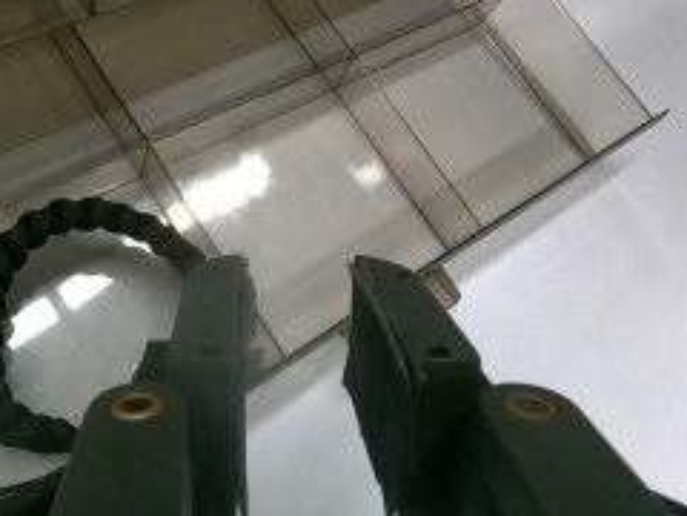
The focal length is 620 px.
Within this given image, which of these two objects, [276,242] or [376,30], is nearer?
[276,242]

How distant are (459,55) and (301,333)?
0.413ft

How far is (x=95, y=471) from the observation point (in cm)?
5.7

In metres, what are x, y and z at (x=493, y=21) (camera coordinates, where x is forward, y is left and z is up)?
(0.251, -0.056, 0.090)

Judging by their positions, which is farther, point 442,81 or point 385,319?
point 442,81

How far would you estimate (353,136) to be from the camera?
205 millimetres

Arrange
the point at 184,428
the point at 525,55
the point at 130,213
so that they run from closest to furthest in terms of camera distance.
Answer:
the point at 184,428 < the point at 130,213 < the point at 525,55

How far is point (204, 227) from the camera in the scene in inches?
6.81

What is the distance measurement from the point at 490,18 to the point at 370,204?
0.341 ft

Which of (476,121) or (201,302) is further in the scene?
(476,121)

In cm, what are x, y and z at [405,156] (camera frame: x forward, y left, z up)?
(21.0, -1.9, 3.3)

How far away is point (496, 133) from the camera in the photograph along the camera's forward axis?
0.229 m

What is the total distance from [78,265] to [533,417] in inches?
4.87

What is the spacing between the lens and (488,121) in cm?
23.0

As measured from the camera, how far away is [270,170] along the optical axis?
18.8 centimetres

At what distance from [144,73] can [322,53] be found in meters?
0.062

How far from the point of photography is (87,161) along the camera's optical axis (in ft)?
0.547

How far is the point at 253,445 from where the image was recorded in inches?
6.13

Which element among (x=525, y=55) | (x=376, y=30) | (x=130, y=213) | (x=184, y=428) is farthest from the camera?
(x=525, y=55)

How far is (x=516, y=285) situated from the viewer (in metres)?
0.206

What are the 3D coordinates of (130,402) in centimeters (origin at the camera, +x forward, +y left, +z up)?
(6.8, 2.4, -1.6)

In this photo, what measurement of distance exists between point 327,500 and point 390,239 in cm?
7.9

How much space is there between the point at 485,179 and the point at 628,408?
83 millimetres
